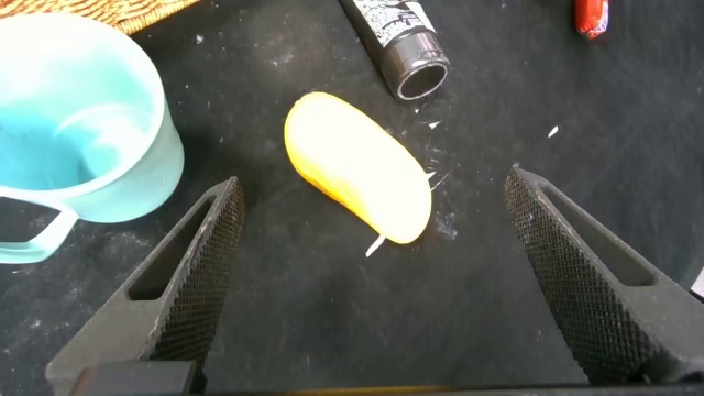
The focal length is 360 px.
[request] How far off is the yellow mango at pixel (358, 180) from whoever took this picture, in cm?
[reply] Roughly 22.3 centimetres from the viewpoint.
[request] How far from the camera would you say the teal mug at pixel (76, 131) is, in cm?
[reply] I'd estimate 21.0 centimetres.
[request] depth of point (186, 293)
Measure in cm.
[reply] Point (186, 293) sits about 7.7 centimetres away.
